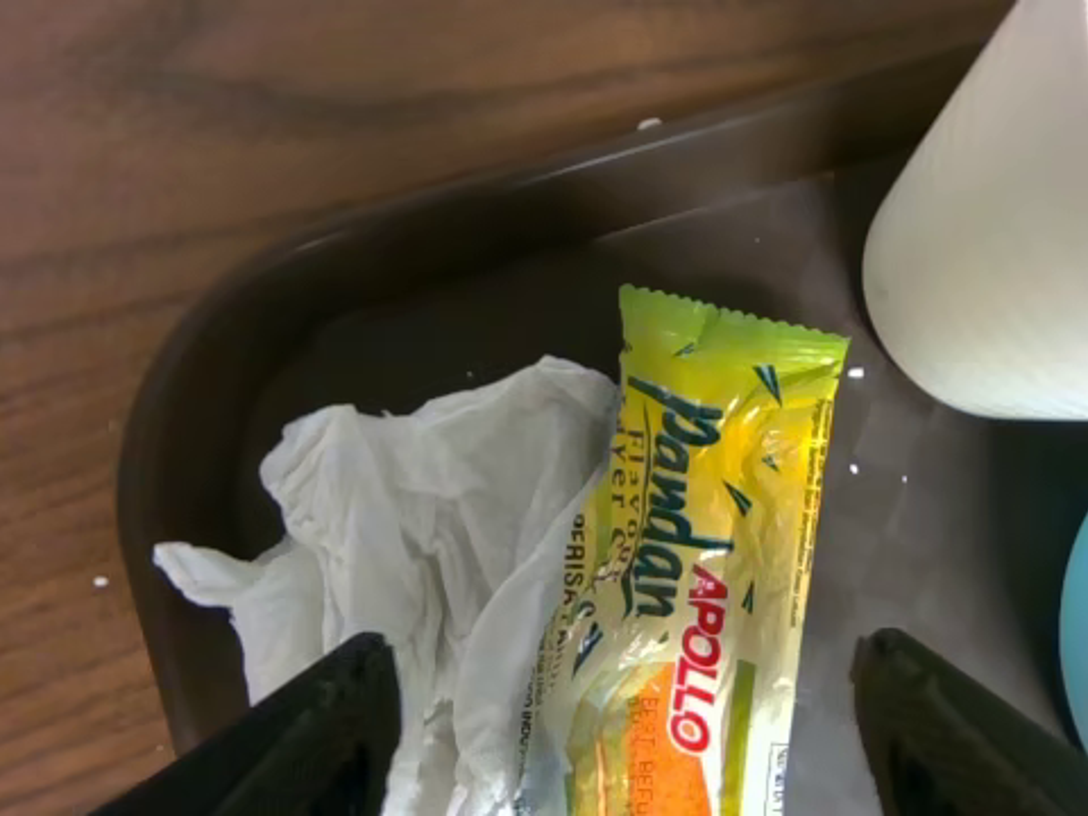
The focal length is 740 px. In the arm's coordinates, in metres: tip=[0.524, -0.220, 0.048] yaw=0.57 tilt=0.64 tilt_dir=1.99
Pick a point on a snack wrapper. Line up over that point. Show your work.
Snack wrapper: at (665, 678)
Where the gripper would land: (601, 649)
Offset right in the image ≈ 0.011 m
Offset up in the image ≈ -0.006 m
Image right, in the arm's axes = (cos(yaw), sin(yaw)) = (cos(0.57), sin(0.57)) = (0.842, 0.540)
Image up, in the arm's axes = (-sin(yaw), cos(yaw)) = (-0.540, 0.842)
Move = offset right × image right + offset up × image up = 0.011 × (0.842, 0.540) + (-0.006) × (-0.540, 0.842) = (0.013, 0.001) m
Goal = tip + move = (0.524, -0.220) + (0.013, 0.001) = (0.537, -0.219) m
Length of the move = √(0.013² + 0.001²) = 0.013 m
Lined up before the move (within 0.02 m)? 0.013 < 0.02, so yes
